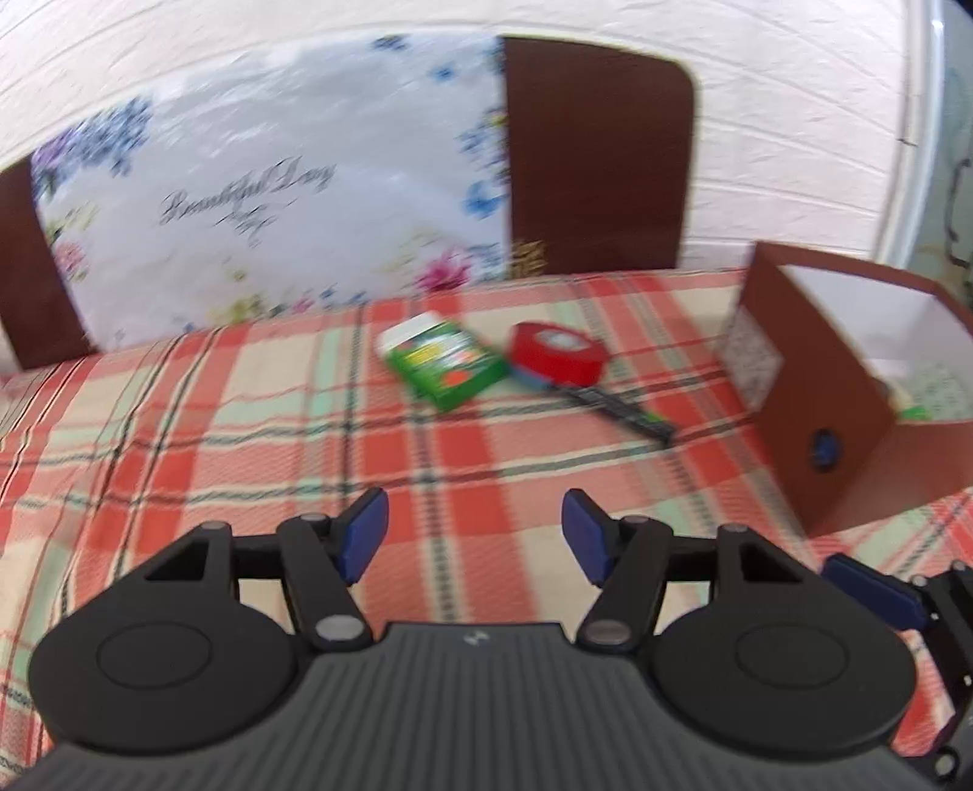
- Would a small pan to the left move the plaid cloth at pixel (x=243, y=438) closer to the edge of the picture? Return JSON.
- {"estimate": "no"}
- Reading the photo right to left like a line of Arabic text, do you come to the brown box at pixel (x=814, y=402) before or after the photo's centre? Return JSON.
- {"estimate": "before"}
